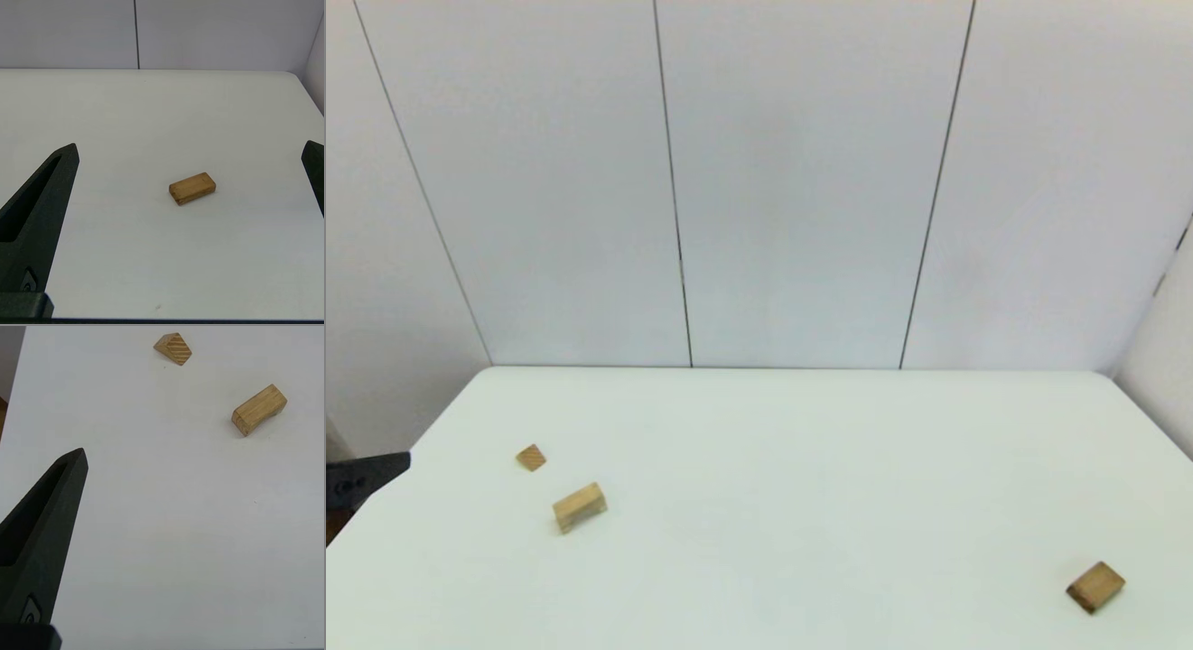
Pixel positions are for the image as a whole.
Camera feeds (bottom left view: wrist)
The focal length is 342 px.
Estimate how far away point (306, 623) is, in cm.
36.9
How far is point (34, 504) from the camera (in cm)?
9.3
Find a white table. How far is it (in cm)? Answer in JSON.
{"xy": [196, 552], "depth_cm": 38.5}
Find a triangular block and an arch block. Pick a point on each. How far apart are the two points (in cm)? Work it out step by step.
Triangular block: at (173, 347), depth ≈ 43.7 cm
Arch block: at (259, 409), depth ≈ 40.2 cm
Difference across the image ≈ 13.5 cm
Depth difference = 43.7 − 40.2 = 3.5 cm
Total distance = √(difference across the image² + depth difference²) = √(13.5² + 3.5²) = 13.9 cm
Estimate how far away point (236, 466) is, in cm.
41.4
